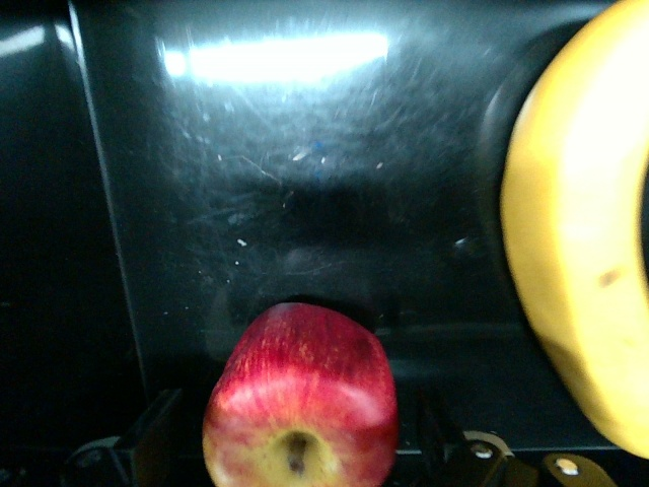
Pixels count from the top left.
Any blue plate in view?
Nope.
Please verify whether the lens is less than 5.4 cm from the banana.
Nope.
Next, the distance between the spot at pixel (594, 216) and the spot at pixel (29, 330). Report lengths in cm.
23.8 cm.
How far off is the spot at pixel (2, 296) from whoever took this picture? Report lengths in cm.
17.5 cm.
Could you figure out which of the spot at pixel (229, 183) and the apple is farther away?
The spot at pixel (229, 183).
